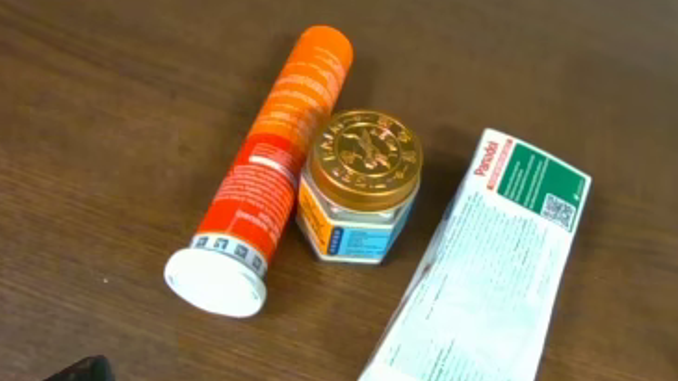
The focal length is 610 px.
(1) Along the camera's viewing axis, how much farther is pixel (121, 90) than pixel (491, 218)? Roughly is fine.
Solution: 57 millimeters
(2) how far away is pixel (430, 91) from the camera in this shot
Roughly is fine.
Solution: 308 millimeters
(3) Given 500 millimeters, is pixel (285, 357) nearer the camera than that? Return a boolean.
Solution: true
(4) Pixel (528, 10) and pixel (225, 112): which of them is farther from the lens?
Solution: pixel (528, 10)
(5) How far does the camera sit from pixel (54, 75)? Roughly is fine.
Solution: 284 millimeters
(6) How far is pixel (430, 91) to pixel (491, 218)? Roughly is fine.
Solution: 102 millimeters
